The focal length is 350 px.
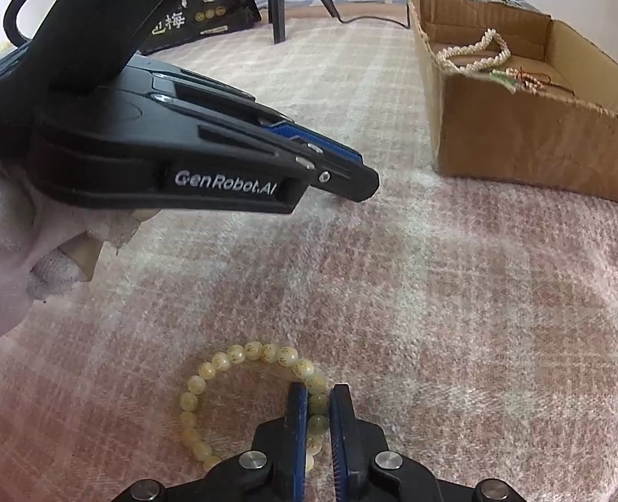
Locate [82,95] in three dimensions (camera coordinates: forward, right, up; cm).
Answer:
(6.8, -5.7, 4.2)

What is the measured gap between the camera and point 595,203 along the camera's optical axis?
0.514 ft

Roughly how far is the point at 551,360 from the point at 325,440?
0.312 ft

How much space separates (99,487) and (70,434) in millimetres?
33

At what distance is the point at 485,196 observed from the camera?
6.74 inches

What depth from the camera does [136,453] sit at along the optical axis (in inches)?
4.57

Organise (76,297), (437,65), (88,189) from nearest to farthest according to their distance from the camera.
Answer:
(88,189) < (437,65) < (76,297)

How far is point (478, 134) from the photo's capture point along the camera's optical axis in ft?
0.511

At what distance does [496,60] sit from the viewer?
263mm

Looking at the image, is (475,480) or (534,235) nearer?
(475,480)

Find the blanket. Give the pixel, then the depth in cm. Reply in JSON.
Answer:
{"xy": [506, 332], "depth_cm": 12.2}

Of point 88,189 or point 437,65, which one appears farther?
point 437,65

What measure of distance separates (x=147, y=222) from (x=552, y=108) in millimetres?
234

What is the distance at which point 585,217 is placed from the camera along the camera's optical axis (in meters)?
0.151

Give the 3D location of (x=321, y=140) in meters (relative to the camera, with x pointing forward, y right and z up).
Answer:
(0.148, 0.005, 0.049)

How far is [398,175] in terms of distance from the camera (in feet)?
0.621

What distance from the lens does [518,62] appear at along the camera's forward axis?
282 millimetres

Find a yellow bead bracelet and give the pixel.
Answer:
(248, 354)

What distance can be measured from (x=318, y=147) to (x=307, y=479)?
127mm
